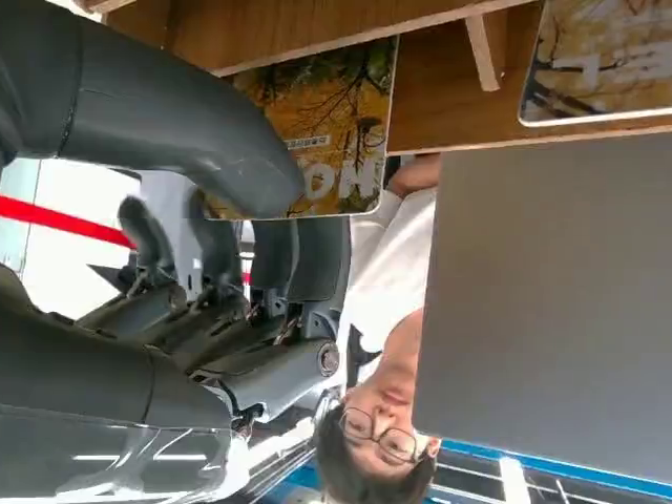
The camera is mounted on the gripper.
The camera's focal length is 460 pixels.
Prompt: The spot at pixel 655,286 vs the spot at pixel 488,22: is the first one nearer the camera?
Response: nope

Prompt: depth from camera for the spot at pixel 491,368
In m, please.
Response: 0.257 meters

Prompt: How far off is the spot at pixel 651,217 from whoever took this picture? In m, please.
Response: 0.273 meters

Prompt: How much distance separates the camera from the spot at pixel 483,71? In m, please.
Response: 0.115 meters

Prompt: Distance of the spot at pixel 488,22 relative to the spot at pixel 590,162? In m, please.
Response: 0.217 meters

